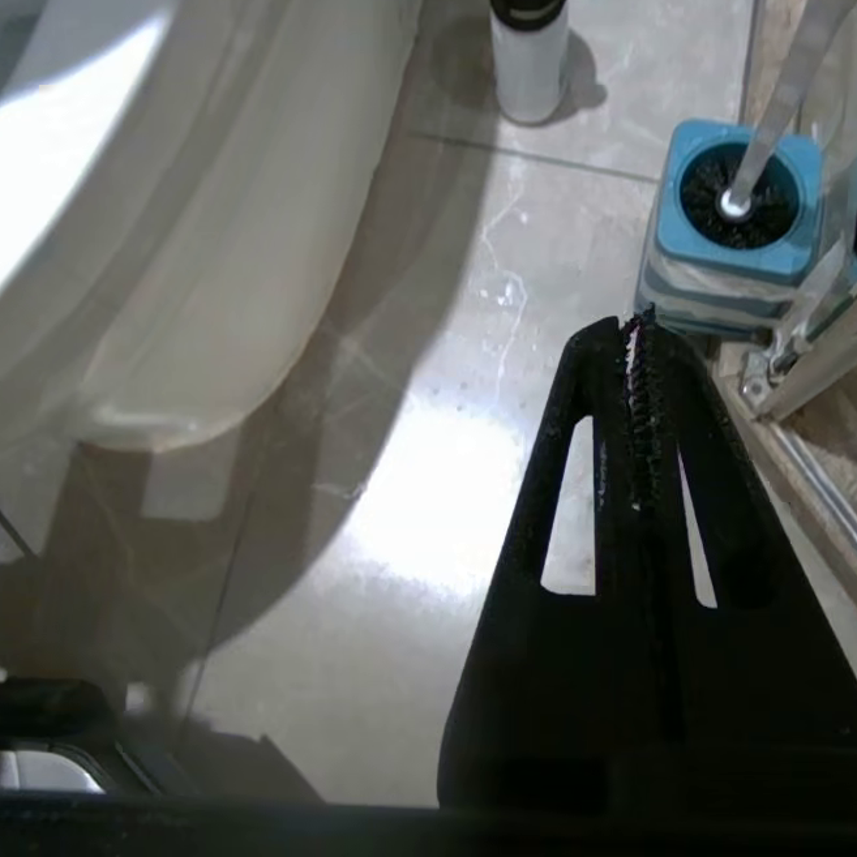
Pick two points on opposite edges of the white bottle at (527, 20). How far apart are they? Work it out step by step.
Real size ≈ 5.1 cm
Endpoints: (491, 20), (566, 20)
Apparent size = 566 − 491 = 75 px
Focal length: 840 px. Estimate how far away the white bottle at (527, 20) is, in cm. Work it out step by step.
Depth = focal length × real size ÷ apparent size = 840 × 5.1 ÷ 75 = 57.1 cm
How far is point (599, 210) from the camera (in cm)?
66.7
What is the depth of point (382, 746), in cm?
56.0
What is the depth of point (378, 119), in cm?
66.0
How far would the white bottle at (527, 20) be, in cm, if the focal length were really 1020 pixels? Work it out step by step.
Depth = focal length × real size ÷ apparent size = 1020 × 5.1 ÷ 75 = 69.4 cm
